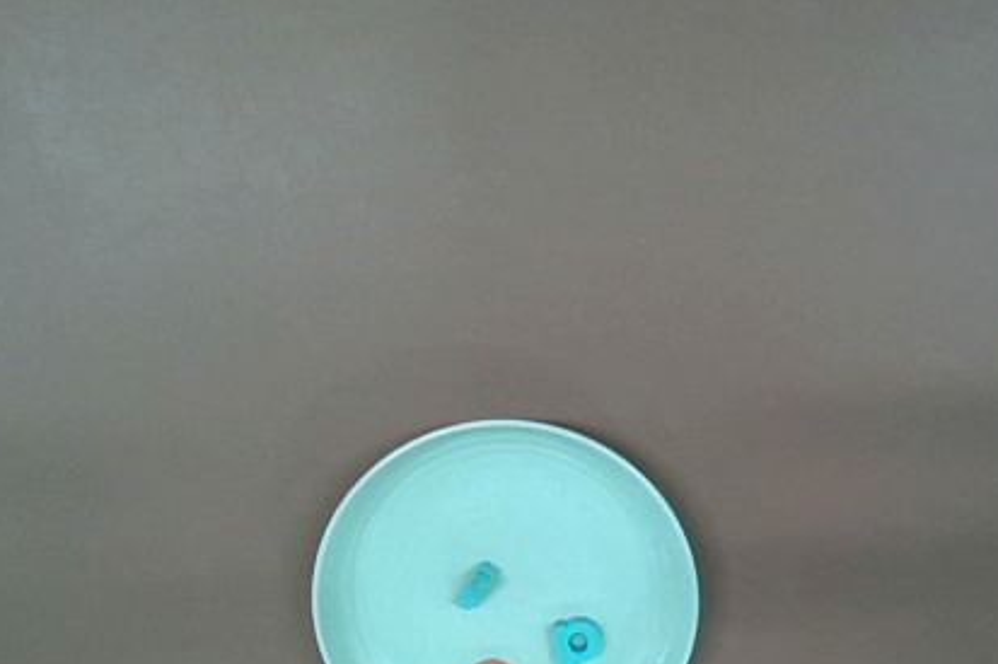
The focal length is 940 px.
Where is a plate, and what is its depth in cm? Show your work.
Position in the image: (535, 501)
Opposite edges: (312, 600), (697, 600)
Apparent size = 697 − 312 = 385 px
True size ≈ 19.8 cm
Distance from the camera = focal length × true size / apparent size = 940 × 19.8 / 385 = 48.3 cm
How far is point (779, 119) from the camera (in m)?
0.454
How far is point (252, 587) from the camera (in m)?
0.505
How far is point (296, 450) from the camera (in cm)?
48.8
